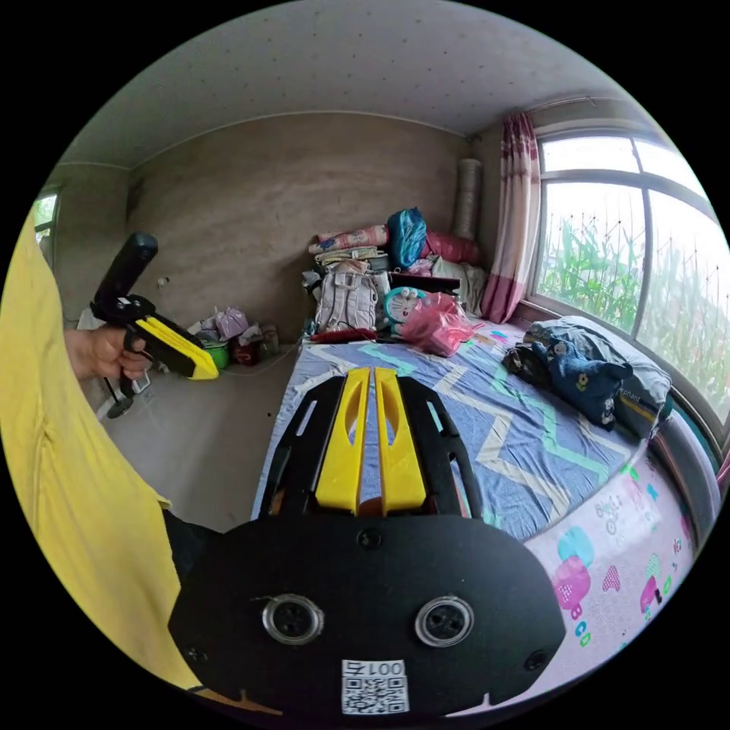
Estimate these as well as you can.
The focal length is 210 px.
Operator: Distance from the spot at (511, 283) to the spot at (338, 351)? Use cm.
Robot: Estimated: 174.5cm.
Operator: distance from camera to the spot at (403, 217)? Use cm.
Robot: The camera is 157.9cm from the spot at (403, 217).
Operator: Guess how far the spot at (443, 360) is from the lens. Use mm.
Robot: Its depth is about 1017mm.
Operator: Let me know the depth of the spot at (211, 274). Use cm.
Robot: Around 189.1cm.
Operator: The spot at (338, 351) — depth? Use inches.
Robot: 41.7in, roughly.
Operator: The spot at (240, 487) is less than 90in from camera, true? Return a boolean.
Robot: true
